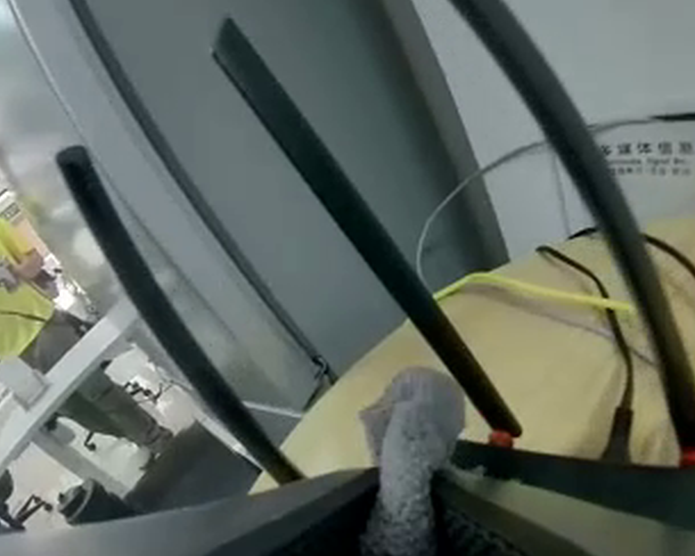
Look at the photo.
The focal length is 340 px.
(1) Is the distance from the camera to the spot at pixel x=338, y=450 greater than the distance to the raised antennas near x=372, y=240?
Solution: yes
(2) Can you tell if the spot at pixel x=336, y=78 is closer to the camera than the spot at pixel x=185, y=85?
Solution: no
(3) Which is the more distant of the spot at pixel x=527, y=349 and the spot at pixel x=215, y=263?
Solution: the spot at pixel x=215, y=263
